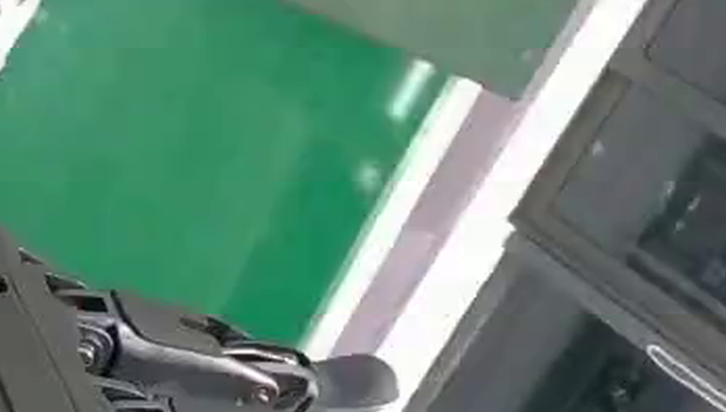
Does the camera see point column 697, row 234 from a shorter distance than point column 44, row 204? No
Please report the distance between the lens and point column 633, row 57. 2.69 metres
Locate the conveyor with one point. (Use 'none' if it's out of view.) column 200, row 123
